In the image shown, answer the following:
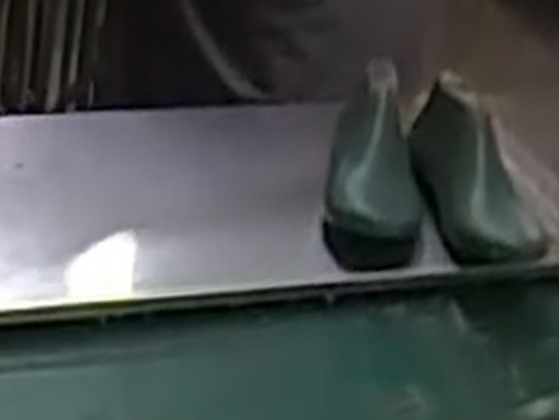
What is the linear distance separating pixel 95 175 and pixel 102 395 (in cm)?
21.6

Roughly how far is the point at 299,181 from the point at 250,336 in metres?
0.159

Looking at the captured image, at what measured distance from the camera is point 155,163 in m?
1.151

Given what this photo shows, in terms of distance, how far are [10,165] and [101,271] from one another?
0.115 metres

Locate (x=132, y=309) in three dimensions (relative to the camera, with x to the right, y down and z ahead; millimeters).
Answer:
(-96, 65, 1008)

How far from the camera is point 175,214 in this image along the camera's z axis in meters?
1.076

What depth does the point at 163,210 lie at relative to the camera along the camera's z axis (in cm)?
108.5

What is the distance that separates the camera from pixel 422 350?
1.063 metres

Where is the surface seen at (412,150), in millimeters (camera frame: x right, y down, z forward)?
(102, -46, 1202)

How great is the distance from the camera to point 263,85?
1.538m

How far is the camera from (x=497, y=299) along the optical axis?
1127 millimetres

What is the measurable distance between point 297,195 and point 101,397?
9.73 inches

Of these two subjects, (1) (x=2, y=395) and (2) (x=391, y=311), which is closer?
(1) (x=2, y=395)

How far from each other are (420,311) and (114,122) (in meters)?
0.299

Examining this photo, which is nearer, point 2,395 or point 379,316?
point 2,395

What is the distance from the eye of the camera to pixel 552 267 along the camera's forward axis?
1151mm

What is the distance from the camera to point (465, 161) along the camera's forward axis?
1.176 m

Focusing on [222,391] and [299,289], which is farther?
[299,289]

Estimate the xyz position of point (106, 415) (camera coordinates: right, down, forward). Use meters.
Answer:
(-0.103, 0.123, 0.924)

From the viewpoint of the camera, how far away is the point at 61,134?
115.9 cm

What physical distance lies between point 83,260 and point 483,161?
1.058 ft
